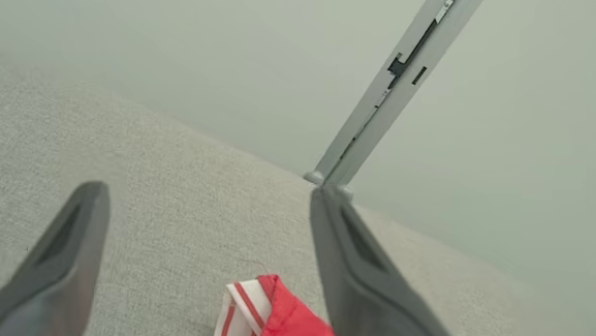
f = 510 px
From this vantage point, how far off is the point at (165, 19)?
Close to 0.839 meters.
From this vantage point, how far off is the point at (20, 216)?
Close to 0.296 meters.
From this vantage point, how far off is the point at (575, 146)?
Close to 1.030 meters.
From this vantage point, how far off is the point at (461, 302)?
Close to 0.529 meters.
From this vantage point, how far off is the point at (171, 9)?
Close to 0.833 meters.
From this vantage point, how far off is the point at (527, 209)?
Close to 1.077 meters.
Length of the straight line joining the point at (527, 209) and the point at (166, 51)?
Around 0.755 meters, point to point.
depth from camera for the point at (166, 51)
Its depth is about 0.863 meters.
